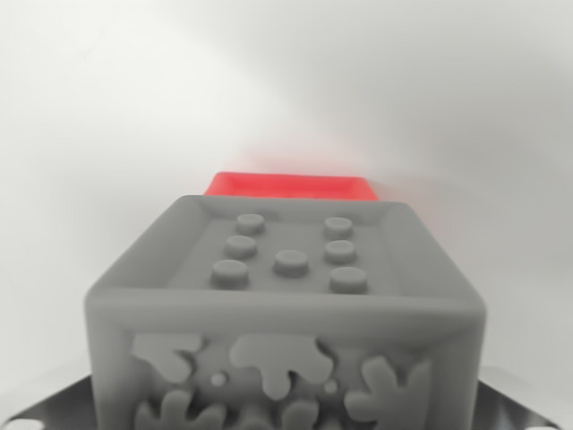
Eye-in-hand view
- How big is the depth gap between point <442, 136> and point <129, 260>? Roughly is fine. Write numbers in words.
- seventy-seven millimetres
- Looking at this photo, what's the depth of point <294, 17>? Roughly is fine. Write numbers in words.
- one hundred forty-eight millimetres
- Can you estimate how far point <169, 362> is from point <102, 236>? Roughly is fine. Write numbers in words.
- one hundred thirteen millimetres
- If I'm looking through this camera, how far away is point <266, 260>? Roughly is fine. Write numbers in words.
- eighty-eight millimetres
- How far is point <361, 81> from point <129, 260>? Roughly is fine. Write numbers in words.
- one hundred four millimetres
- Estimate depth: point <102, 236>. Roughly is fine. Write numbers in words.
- one hundred seventy millimetres
